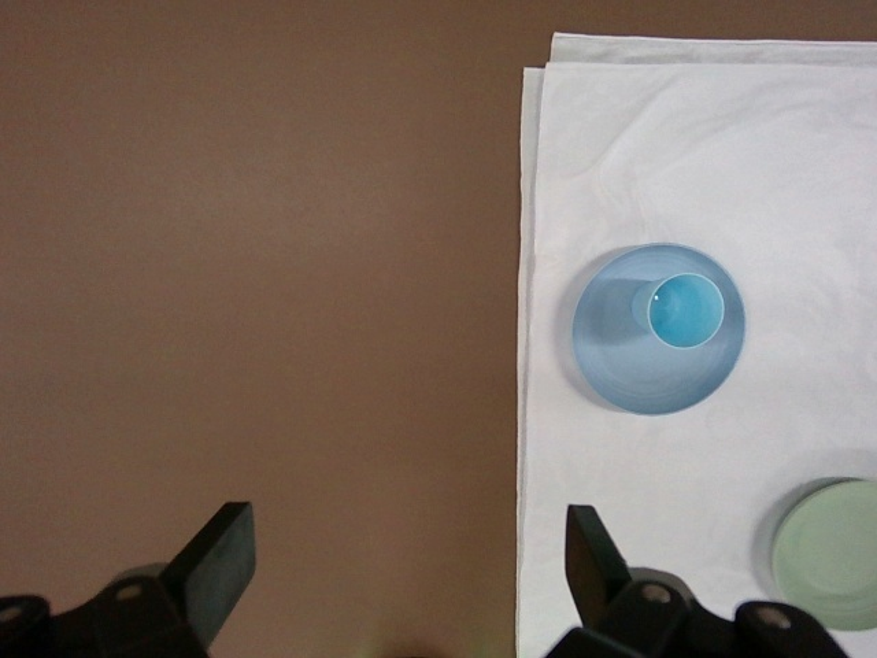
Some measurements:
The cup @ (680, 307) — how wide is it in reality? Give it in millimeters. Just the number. 89
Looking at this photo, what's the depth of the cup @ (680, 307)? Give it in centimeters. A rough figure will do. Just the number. 60
